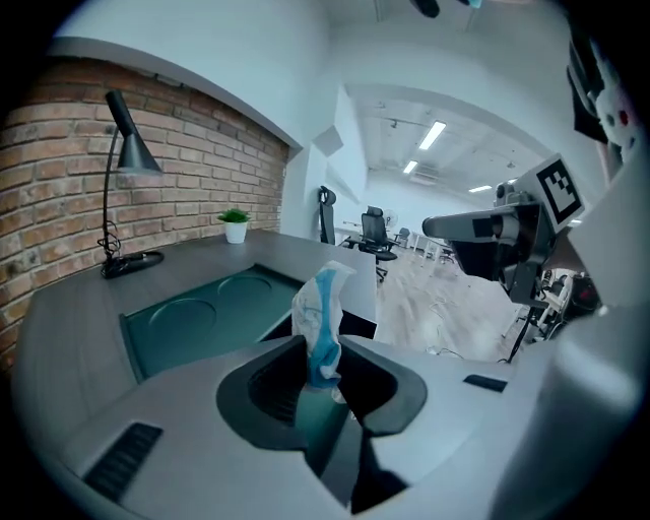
> What's the camera's distance to the surface at (421, 330)? Round it. Reply in plain English.
From the look of it, the surface at (421, 330) is 1.4 m from the camera.
> Camera-to-surface at (306, 190) range? Round it. Reply in plain English.
From the lens, the surface at (306, 190) is about 1.2 m away.
> Give the 3D distance separating the surface at (410, 155) and the surface at (426, 204). Round it. Reply in plain English.
The segment joining the surface at (410, 155) and the surface at (426, 204) has a length of 1.9 m.
